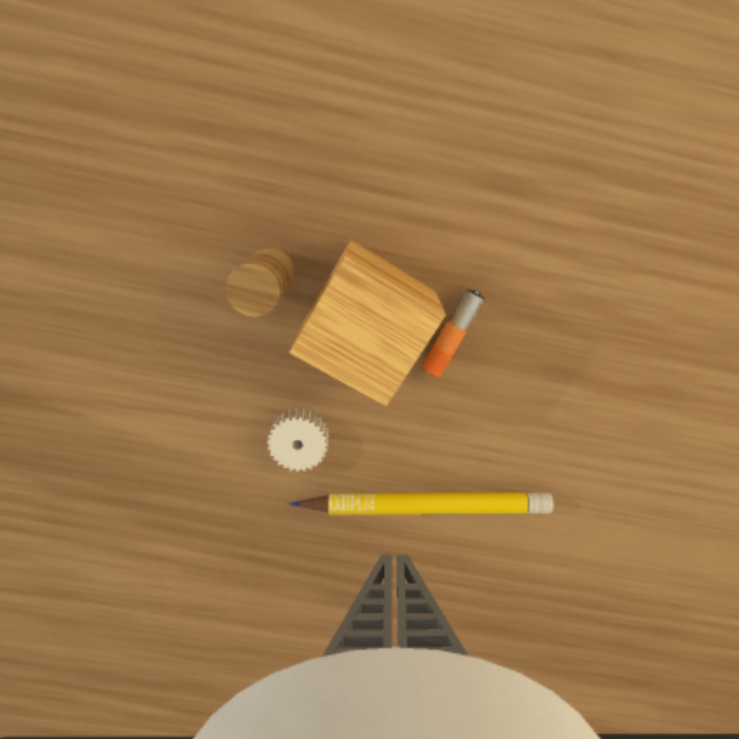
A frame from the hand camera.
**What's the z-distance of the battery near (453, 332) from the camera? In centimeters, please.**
Around 27.5cm

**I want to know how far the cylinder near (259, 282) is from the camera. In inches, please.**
Around 9.2in

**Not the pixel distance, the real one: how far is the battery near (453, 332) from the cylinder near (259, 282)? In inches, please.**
Around 3.7in

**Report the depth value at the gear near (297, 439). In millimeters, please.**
Around 293mm

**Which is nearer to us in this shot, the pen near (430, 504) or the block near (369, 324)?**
The block

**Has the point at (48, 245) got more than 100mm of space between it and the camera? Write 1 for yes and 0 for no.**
1

